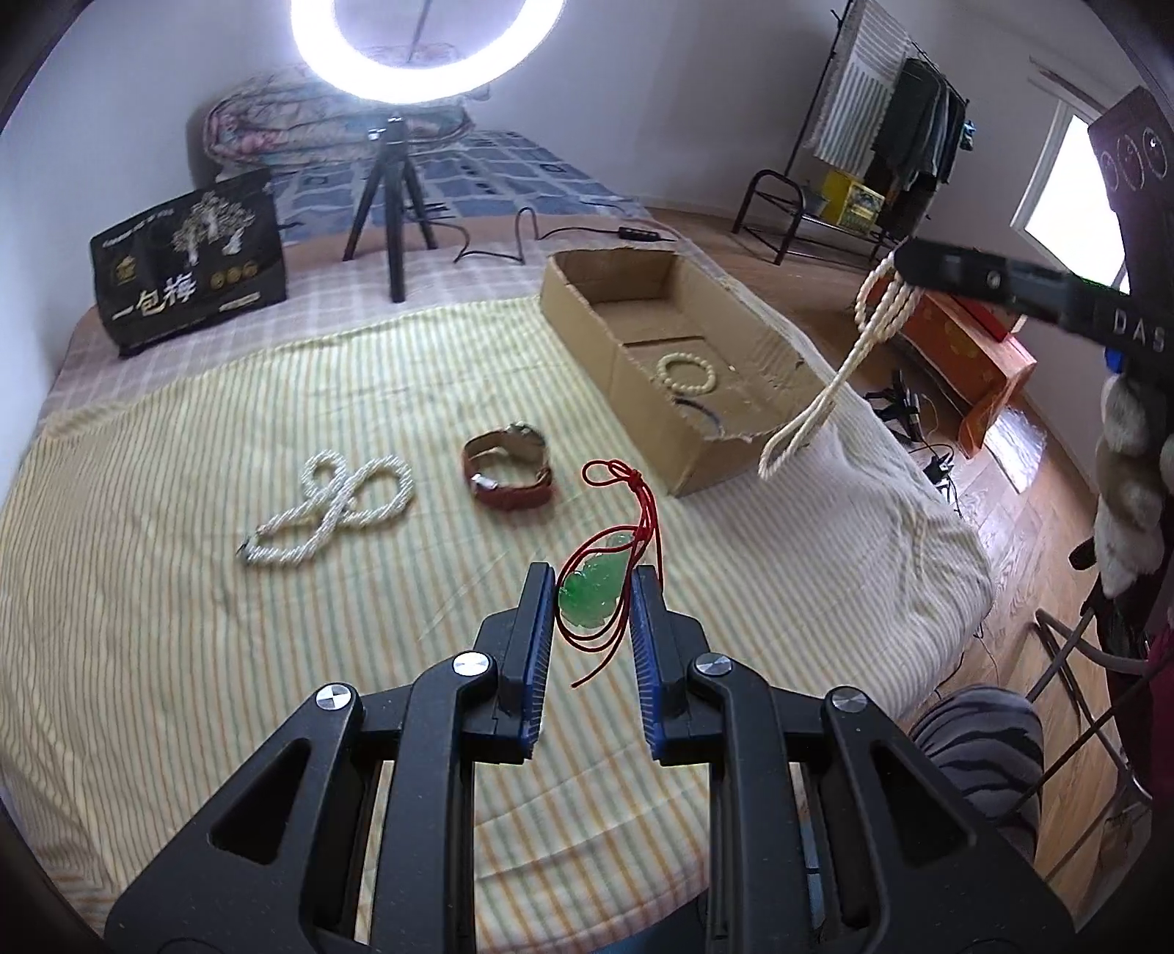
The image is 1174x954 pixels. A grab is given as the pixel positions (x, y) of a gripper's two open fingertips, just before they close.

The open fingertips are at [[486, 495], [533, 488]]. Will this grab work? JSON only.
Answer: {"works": false, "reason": "too_narrow"}

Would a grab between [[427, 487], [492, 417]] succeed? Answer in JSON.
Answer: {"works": false, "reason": "slips"}

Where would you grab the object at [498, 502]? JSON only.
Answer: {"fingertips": [[445, 467], [566, 478]]}

